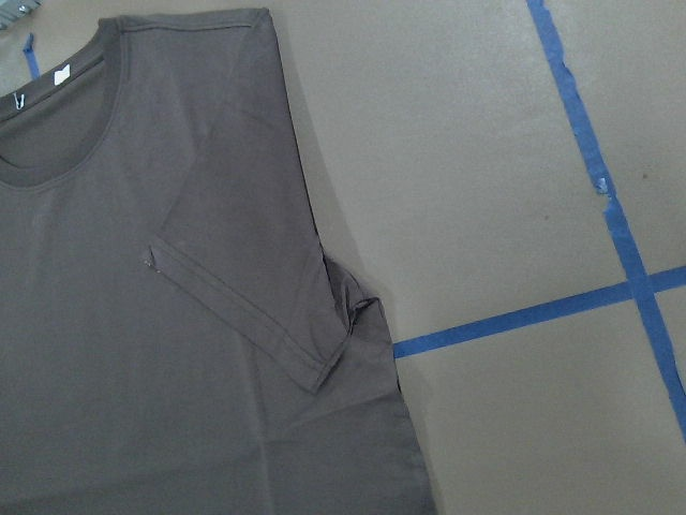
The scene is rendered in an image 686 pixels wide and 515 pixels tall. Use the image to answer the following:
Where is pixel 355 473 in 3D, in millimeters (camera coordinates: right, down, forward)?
(7, 139, 317)

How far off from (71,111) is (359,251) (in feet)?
0.951

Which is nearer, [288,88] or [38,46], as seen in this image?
[288,88]

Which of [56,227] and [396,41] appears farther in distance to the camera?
[56,227]

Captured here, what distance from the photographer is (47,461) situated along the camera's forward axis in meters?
0.406

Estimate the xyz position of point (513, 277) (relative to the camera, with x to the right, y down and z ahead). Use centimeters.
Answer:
(10.0, 1.3, 29.3)

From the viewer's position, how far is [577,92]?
0.944 ft

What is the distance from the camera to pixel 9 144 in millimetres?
450

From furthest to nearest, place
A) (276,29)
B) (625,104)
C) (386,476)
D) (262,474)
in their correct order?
(276,29) → (262,474) → (386,476) → (625,104)

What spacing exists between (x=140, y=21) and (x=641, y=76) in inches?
14.45

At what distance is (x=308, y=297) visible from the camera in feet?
1.103

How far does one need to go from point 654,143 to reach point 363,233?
174mm

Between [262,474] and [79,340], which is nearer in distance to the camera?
[262,474]

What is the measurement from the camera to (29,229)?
433mm

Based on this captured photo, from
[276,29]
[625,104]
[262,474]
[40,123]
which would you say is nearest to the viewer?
[625,104]

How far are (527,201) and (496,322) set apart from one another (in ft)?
0.243

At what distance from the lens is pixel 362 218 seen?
32.9 centimetres

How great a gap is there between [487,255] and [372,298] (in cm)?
7.6

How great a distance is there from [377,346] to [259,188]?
0.457 ft

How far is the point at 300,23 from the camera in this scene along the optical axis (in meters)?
0.354

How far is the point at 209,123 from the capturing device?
14.73 inches

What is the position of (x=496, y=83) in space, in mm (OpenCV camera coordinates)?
(94, -106, 304)

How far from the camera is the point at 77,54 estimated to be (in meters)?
0.426
